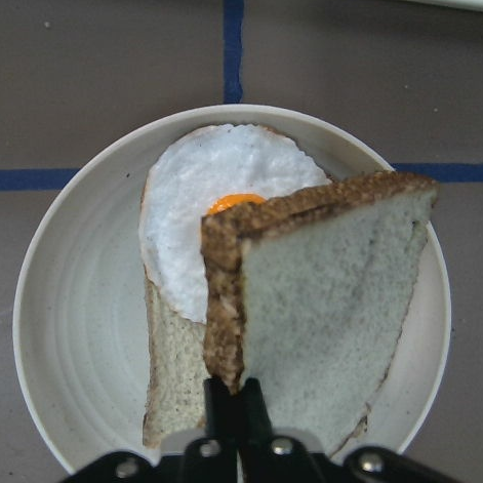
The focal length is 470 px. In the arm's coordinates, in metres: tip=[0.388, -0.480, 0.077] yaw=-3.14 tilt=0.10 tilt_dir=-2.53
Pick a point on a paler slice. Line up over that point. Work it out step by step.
Paler slice: pixel (168, 392)
Going straight down, the gripper lands at: (212, 359)
Offset right in the picture ≈ -0.020 m
Offset up in the picture ≈ -0.015 m
Picture right, in the arm's axes = (cos(yaw), sin(yaw)) = (cos(-3.14), sin(-3.14)) = (-1.000, -0.002)
Picture up, in the arm's axes = (-sin(yaw), cos(yaw)) = (0.002, -1.000)
Move = offset right × picture right + offset up × picture up = -0.020 × (-1.000, -0.002) + (-0.015) × (0.002, -1.000) = (0.020, 0.015) m
New position = tip + move = (0.388, -0.480) + (0.020, 0.015) = (0.408, -0.465) m
Length of the move = √(0.020² + 0.015²) = 0.025 m
Lined up before moving (within 0.02 m)? 0.025 ≥ 0.02, so no
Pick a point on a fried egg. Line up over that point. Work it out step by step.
Fried egg: pixel (214, 185)
Going straight down, the gripper lands at: (212, 359)
Offset right in the picture ≈ 0.001 m
Offset up in the picture ≈ 0.080 m
Picture right, in the arm's axes = (cos(yaw), sin(yaw)) = (cos(-3.14), sin(-3.14)) = (-1.000, -0.002)
Picture up, in the arm's axes = (-sin(yaw), cos(yaw)) = (0.002, -1.000)
Move = offset right × picture right + offset up × picture up = 0.001 × (-1.000, -0.002) + 0.080 × (0.002, -1.000) = (-0.001, -0.080) m
New position = tip + move = (0.388, -0.480) + (-0.001, -0.080) = (0.387, -0.560) m
Length of the move = √((-0.001)² + (-0.080)²) = 0.080 m
Lined up before moving (within 0.02 m)? 0.080 ≥ 0.02, so no
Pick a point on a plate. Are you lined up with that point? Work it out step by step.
Plate: pixel (62, 330)
Going straight down, the gripper lands at: (212, 359)
Offset right in the picture ≈ -0.069 m
Offset up in the picture ≈ 0.015 m
Picture right, in the arm's axes = (cos(yaw), sin(yaw)) = (cos(-3.14), sin(-3.14)) = (-1.000, -0.002)
Picture up, in the arm's axes = (-sin(yaw), cos(yaw)) = (0.002, -1.000)
Move = offset right × picture right + offset up × picture up = -0.069 × (-1.000, -0.002) + 0.015 × (0.002, -1.000) = (0.069, -0.015) m
New position = tip + move = (0.388, -0.480) + (0.069, -0.015) = (0.457, -0.495) m
Length of the move = √(0.069² + (-0.015)²) = 0.071 m
Lined up (within 0.02 m)? 0.071 ≥ 0.02, so no
